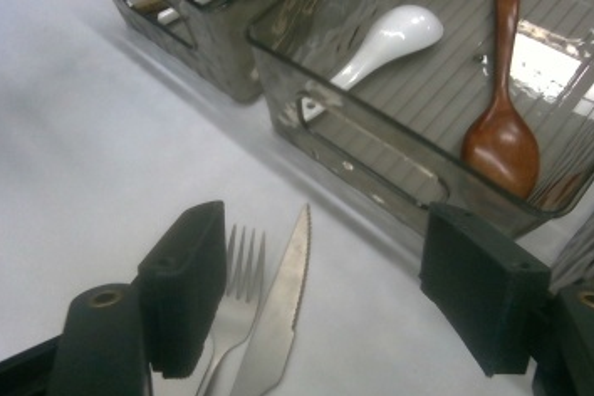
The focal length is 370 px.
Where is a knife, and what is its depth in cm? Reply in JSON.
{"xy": [264, 364], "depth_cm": 18.2}
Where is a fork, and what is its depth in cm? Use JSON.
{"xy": [235, 314], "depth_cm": 19.4}
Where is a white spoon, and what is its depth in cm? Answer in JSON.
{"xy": [406, 29], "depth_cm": 24.0}
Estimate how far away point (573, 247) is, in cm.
17.6
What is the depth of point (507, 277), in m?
0.07
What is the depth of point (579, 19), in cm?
25.1
